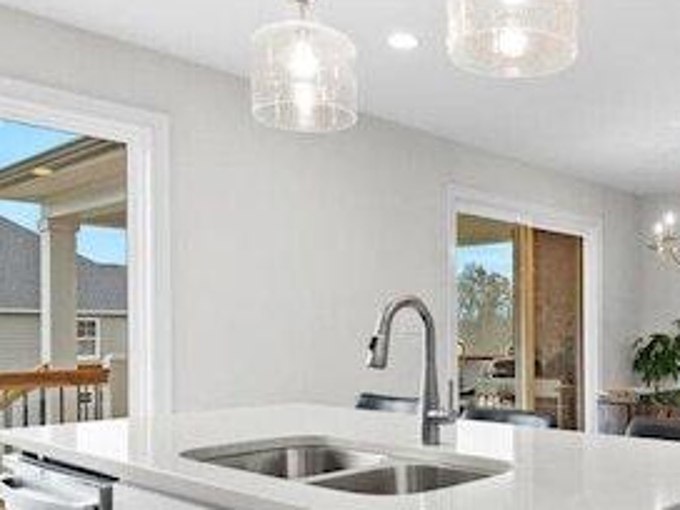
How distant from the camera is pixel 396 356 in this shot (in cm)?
454

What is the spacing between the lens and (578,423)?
6.18m

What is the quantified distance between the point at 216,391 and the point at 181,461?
6.96ft

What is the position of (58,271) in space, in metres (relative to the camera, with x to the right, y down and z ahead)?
(-1.15, 0.09, 3.58)

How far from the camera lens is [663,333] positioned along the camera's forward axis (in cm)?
621

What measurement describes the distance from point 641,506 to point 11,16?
3131 mm

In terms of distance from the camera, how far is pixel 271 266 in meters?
4.01

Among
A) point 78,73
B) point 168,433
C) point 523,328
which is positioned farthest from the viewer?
point 523,328

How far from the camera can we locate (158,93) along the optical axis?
12.3ft

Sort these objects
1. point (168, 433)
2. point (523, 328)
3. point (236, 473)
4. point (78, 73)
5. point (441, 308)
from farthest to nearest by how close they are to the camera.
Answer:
point (523, 328)
point (441, 308)
point (78, 73)
point (168, 433)
point (236, 473)

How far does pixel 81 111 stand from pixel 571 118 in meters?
2.55

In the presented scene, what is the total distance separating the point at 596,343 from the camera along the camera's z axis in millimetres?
5970

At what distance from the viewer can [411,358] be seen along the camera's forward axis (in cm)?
462

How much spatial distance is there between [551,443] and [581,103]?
112 inches

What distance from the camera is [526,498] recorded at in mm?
1175

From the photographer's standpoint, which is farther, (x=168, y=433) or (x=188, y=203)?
(x=188, y=203)

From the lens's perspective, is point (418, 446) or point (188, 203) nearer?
point (418, 446)

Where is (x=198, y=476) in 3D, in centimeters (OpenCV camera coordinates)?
(-25, 42, 147)

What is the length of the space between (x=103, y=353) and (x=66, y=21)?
4.55 ft

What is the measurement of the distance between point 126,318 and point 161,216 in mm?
483

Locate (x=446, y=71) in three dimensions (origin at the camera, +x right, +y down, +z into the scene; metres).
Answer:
(0.54, -0.88, 3.76)

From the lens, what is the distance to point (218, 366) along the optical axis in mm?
3768
